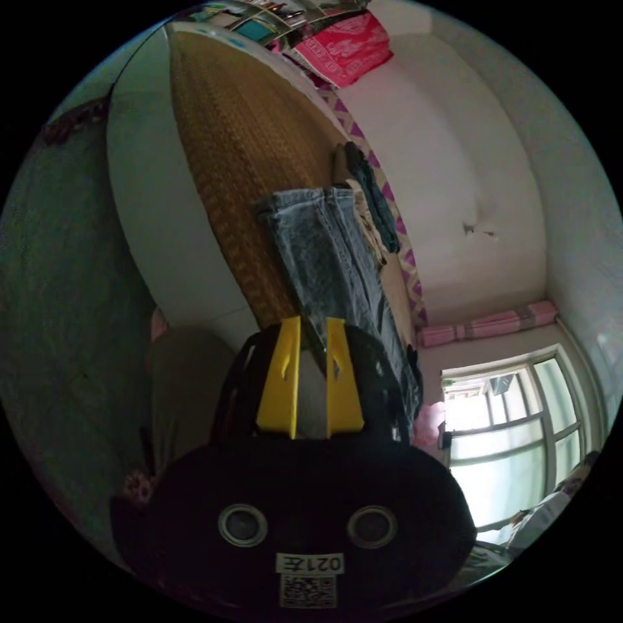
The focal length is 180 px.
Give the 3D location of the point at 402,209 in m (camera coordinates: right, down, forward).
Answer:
(1.038, -1.284, 1.856)

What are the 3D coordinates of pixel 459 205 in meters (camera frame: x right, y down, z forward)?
(1.670, -1.295, 1.507)

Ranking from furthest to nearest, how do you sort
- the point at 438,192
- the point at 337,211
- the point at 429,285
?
the point at 429,285
the point at 438,192
the point at 337,211

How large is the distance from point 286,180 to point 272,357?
1.067ft

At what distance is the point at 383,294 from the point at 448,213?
193.6cm

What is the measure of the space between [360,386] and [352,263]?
0.390m

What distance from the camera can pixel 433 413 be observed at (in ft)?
4.211

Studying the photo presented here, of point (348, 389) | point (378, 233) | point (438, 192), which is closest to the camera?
point (348, 389)

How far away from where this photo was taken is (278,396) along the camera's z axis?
0.071 metres

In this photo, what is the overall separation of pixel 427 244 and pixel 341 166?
1989 mm

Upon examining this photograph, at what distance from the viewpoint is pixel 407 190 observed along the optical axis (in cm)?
169.2

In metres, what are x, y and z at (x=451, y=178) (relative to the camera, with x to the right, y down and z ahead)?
(1.544, -1.562, 1.369)

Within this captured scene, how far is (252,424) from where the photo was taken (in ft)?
0.200

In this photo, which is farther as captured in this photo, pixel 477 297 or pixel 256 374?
pixel 477 297

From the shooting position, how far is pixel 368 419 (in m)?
0.062

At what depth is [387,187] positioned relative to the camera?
1768 millimetres

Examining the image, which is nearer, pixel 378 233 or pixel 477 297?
pixel 378 233

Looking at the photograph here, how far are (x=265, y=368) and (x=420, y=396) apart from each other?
52.46 inches

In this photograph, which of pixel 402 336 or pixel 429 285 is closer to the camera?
pixel 402 336

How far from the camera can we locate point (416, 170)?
4.926 ft

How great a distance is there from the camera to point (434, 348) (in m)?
2.219

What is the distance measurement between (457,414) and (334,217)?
2.440m

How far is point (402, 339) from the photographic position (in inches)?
40.00
